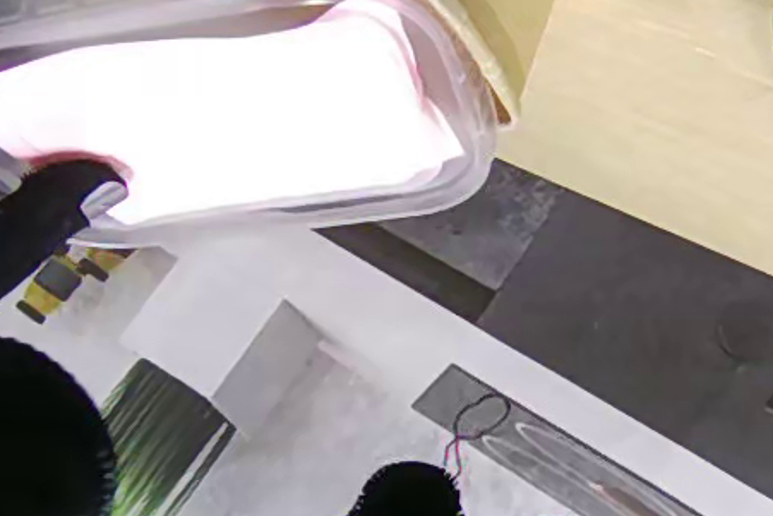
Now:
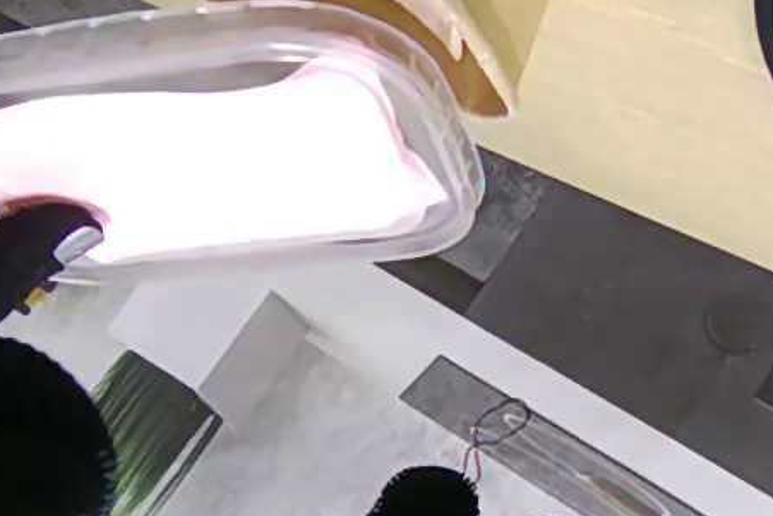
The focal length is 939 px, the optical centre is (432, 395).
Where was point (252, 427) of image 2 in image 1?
[265, 435]
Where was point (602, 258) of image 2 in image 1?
[613, 266]
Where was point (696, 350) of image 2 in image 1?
[707, 359]
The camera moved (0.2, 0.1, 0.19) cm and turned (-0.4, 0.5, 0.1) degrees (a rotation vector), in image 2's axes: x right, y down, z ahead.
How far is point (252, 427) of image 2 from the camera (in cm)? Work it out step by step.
Match in image 1: (265, 435)
Lens distortion: small
Without the rotation = (265, 435) rotated by (0.4, -0.5, -0.1) degrees = (257, 429)
Disparity in x = 257 - 252 = 5 px, too small to triangulate
Depth by eye ≈ 61.7 cm
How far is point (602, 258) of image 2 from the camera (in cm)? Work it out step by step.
Match in image 1: (613, 266)
Lens distortion: small
Without the rotation = (613, 266) rotated by (0.4, -0.5, -0.1) degrees = (604, 259)
Disparity in x = 604 - 602 = 2 px, too small to triangulate
Depth by eye ≈ 50.6 cm
